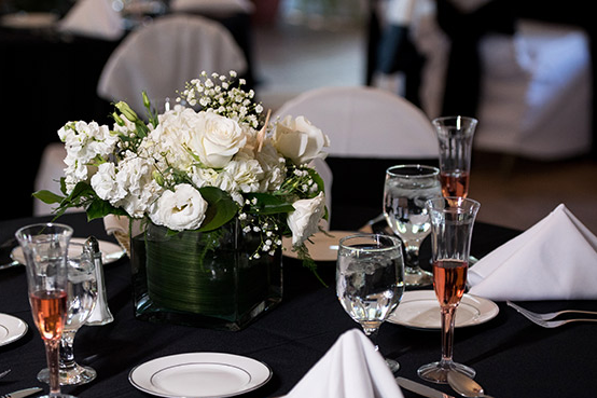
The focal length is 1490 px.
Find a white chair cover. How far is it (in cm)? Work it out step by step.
Position in the image: (364, 121)
Edges: (280, 106), (435, 140)
Size in pixels = √((435 − 280)² + (140 − 106)²) = 159 px
True size ≈ 29.6 cm
Distance from the camera = focal length × true size / size in pixels = 1490 × 29.6 / 159 = 277.4 cm
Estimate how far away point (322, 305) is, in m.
1.88
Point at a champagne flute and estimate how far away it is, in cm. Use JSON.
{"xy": [50, 307], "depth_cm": 150.5}
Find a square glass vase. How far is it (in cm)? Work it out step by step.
Position in the image: (203, 276)
Edges: (132, 268), (281, 286)
Size in pixels = √((281 − 132)² + (286 − 268)²) = 150 px
True size ≈ 18.1 cm
Distance from the camera = focal length × true size / size in pixels = 1490 × 18.1 / 150 = 179.8 cm
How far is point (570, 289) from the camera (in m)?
1.89
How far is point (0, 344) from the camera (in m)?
1.72
